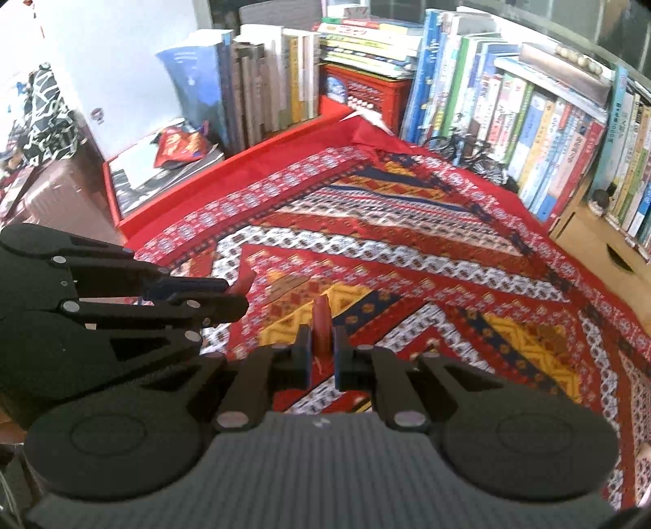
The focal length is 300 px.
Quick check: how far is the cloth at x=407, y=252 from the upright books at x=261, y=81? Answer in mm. 434 millimeters
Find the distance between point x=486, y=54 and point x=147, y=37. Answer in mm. 648 millimeters
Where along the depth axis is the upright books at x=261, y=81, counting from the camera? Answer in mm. 519 millimeters
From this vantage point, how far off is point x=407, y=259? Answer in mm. 403 millimeters
